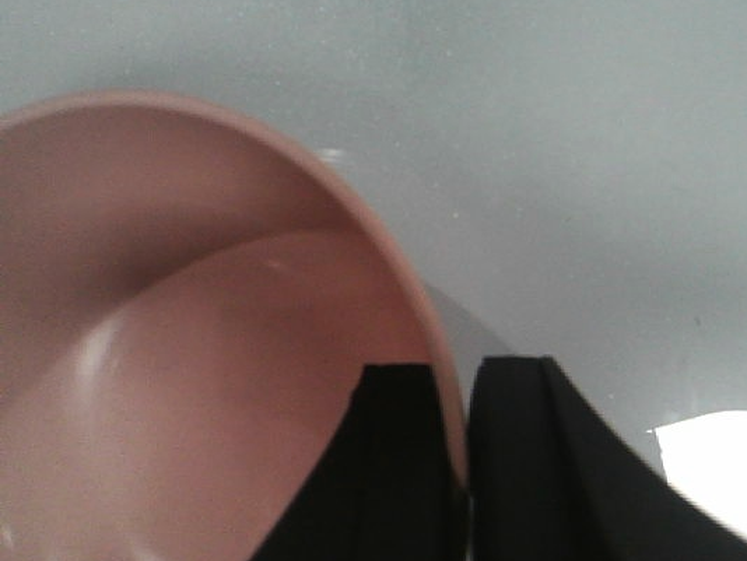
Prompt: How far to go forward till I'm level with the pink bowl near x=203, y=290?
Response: Roughly 47 mm

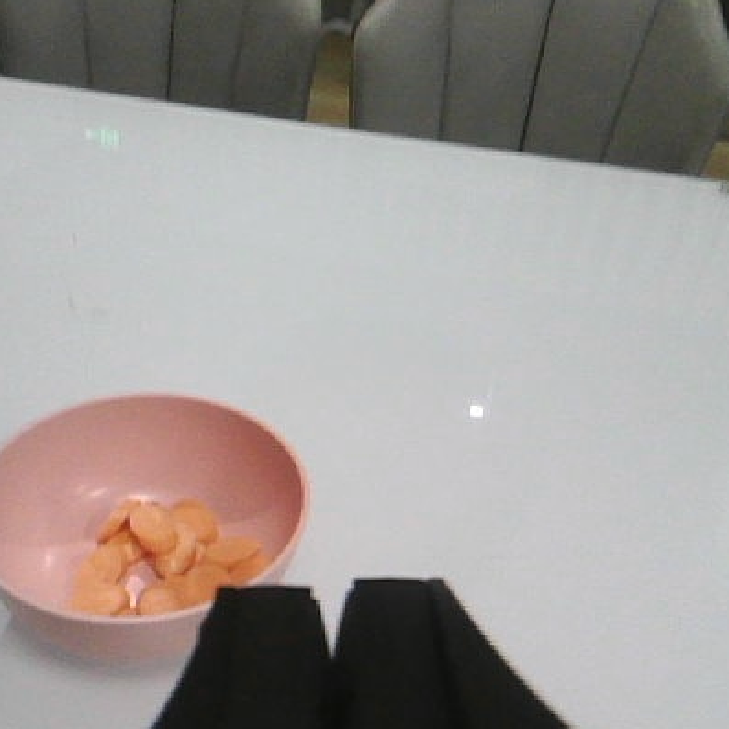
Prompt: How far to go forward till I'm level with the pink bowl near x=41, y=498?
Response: Roughly 254 mm

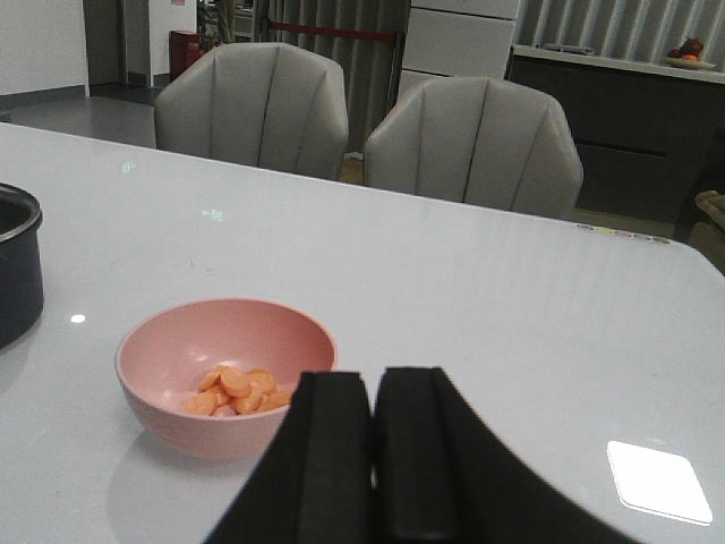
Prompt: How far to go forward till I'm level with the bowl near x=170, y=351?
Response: Roughly 238 mm

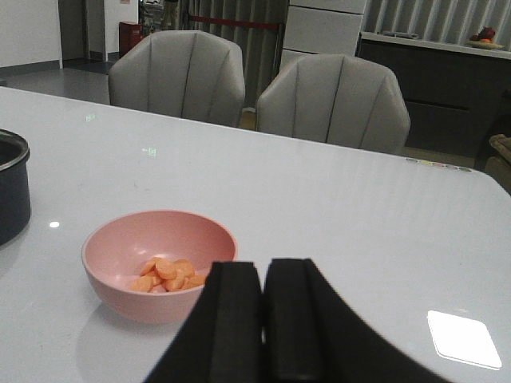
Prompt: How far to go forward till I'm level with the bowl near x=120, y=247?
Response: Roughly 239 mm

